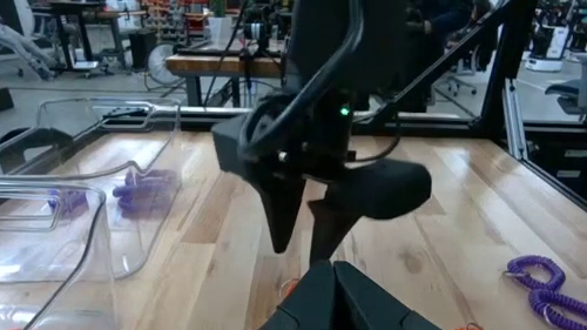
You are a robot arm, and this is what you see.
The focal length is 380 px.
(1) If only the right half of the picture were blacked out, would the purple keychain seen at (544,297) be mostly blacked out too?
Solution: yes
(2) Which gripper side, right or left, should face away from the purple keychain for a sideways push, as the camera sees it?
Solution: left
